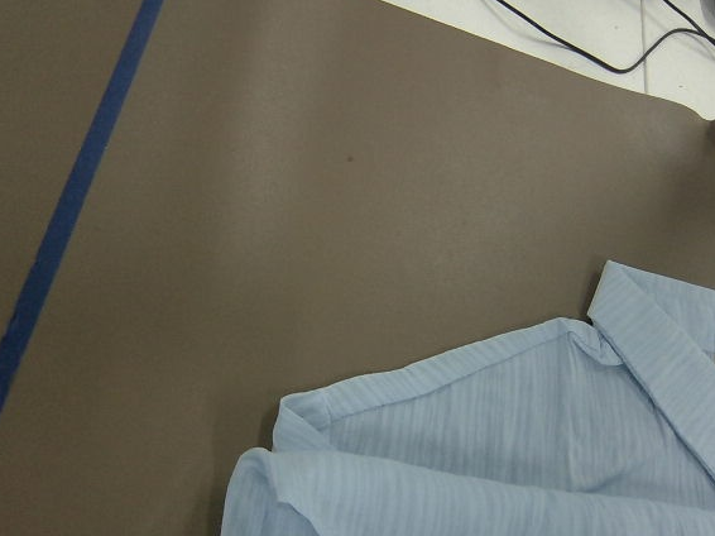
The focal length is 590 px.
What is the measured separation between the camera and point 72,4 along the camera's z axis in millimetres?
299

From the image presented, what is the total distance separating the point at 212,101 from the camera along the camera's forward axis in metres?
0.30

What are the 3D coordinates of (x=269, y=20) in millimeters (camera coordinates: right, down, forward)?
(-49, -138, 331)

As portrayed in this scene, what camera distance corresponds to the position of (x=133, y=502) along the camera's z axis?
22.8 centimetres

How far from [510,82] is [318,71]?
124 mm

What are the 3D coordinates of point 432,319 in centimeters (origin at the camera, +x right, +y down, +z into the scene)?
(3.8, 2.6, 29.3)

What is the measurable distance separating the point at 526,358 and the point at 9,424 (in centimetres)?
23.2

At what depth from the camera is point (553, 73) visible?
0.38 meters

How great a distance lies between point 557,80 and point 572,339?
0.575 ft

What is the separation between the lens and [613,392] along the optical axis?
0.31m

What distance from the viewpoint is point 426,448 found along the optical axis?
0.27 metres

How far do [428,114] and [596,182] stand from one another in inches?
4.44

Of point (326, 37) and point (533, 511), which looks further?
point (326, 37)

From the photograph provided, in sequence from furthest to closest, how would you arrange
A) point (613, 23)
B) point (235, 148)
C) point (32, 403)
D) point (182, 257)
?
point (613, 23)
point (235, 148)
point (182, 257)
point (32, 403)

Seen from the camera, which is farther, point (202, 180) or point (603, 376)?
point (603, 376)

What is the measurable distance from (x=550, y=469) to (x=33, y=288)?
24.7 cm

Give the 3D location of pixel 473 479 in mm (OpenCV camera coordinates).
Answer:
(52, 96, 265)

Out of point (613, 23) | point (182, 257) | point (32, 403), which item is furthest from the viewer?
point (613, 23)

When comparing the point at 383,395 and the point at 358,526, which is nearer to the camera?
the point at 358,526

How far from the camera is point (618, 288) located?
325 mm

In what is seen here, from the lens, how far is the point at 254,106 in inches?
12.14

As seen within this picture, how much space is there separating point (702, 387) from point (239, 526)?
258mm

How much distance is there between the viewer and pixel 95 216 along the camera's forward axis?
26.4cm
